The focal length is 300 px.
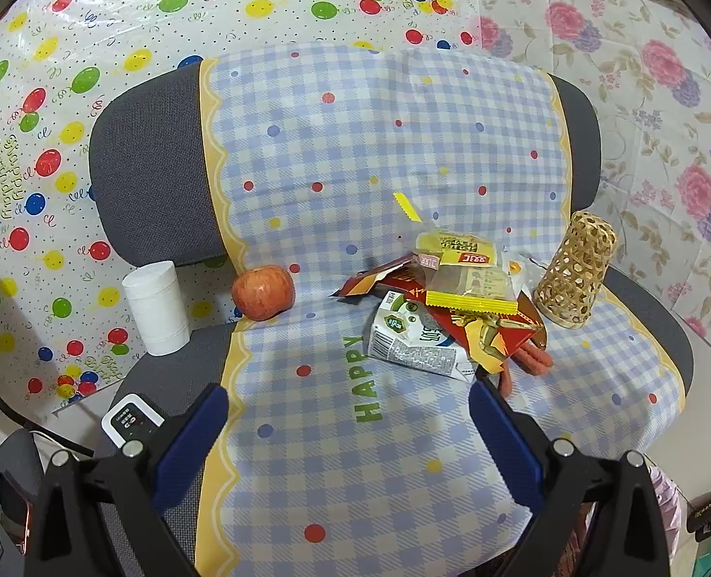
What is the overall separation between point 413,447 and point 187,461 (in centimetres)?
19.3

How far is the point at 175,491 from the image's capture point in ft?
0.19

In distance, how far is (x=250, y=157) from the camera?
0.32m

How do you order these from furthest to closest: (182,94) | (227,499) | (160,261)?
(160,261), (182,94), (227,499)

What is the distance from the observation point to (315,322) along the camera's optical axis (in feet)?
1.19

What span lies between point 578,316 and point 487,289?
18.4 cm

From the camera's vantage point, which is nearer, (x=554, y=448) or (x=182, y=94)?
(x=554, y=448)

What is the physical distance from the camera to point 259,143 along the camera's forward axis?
12.38 inches

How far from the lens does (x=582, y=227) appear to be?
10.48 inches

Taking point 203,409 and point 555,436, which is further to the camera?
point 555,436

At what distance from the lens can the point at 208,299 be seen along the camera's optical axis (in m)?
0.55

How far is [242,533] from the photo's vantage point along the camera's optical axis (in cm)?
15.7

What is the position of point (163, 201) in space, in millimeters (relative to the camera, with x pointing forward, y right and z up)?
(308, -239, 112)

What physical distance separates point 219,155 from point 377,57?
236 mm

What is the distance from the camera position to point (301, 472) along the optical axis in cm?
20.5

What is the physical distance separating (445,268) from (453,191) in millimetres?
194

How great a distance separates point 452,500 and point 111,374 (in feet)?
2.26

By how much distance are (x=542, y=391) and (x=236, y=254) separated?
39.4 cm

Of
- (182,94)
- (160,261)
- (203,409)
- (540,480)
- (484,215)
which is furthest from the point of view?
(484,215)

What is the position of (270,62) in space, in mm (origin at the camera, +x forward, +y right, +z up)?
(287, -103, 287)

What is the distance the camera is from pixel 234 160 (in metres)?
0.32

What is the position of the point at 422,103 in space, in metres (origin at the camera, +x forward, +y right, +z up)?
(0.345, 0.092, 0.253)

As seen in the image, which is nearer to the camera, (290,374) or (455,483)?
(455,483)
